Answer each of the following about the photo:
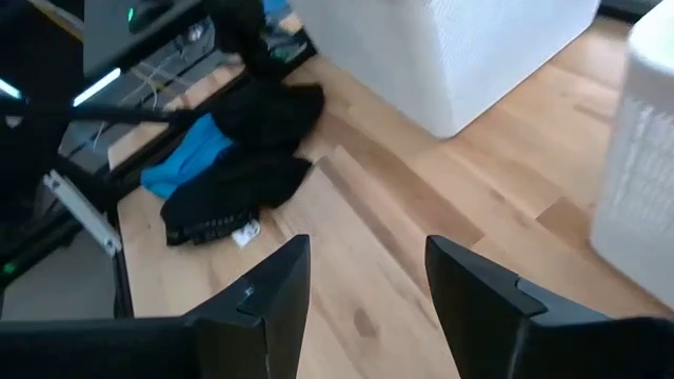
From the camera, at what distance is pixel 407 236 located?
38.2 centimetres

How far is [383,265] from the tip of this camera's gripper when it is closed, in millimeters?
274

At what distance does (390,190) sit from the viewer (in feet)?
1.38

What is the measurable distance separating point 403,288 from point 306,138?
276 mm

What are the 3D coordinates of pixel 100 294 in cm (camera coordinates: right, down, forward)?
(-36.3, 15.4, 51.0)

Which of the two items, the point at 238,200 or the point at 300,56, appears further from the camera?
the point at 300,56

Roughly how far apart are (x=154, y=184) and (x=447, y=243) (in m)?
0.54

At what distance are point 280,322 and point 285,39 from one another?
654mm

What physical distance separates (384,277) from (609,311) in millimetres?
195

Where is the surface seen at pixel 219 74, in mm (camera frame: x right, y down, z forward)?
(-257, -246, 717)

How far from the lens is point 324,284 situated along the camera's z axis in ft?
1.27

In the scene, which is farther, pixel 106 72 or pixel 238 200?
pixel 106 72

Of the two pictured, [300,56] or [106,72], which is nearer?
[300,56]

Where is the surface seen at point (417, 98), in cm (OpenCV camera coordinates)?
(8.6, -10.5, 38.8)

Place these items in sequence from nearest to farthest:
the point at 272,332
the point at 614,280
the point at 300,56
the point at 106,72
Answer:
the point at 272,332 < the point at 614,280 < the point at 300,56 < the point at 106,72

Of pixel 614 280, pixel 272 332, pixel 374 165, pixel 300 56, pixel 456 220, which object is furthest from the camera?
pixel 300 56

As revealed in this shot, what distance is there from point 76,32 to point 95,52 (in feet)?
7.58

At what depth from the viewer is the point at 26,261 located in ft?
1.97

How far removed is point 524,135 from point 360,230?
21.9 cm

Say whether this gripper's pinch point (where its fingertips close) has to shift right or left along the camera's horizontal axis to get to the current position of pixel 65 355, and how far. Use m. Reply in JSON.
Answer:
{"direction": "left", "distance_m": 0.040}

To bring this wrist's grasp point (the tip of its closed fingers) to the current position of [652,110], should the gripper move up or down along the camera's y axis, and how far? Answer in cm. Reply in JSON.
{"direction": "up", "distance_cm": 5.6}

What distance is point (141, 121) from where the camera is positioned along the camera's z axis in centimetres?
55.8

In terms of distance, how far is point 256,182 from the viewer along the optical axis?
1.528ft

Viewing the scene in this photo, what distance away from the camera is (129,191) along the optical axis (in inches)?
24.41

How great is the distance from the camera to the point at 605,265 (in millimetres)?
300

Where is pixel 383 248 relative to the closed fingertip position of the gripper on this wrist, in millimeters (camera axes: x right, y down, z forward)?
(36, 46, 275)

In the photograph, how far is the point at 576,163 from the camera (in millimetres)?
356
